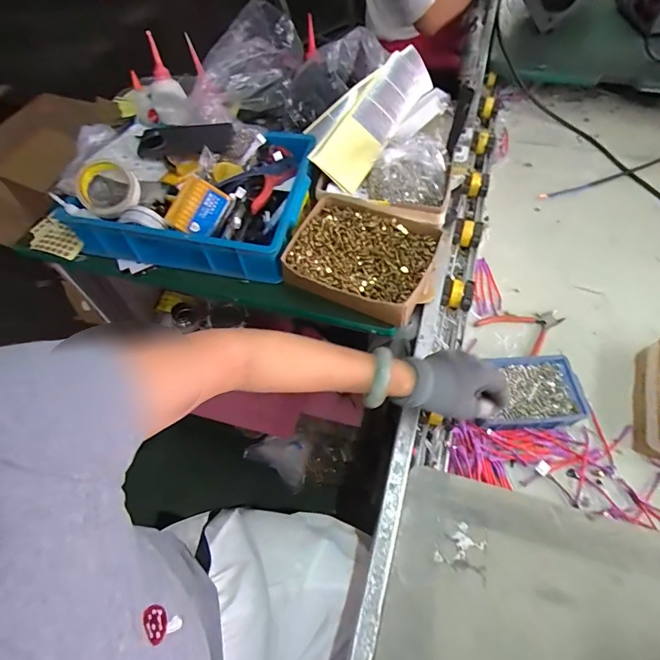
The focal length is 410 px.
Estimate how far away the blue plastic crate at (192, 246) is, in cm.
70.5
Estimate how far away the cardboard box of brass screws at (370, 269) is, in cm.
63.4
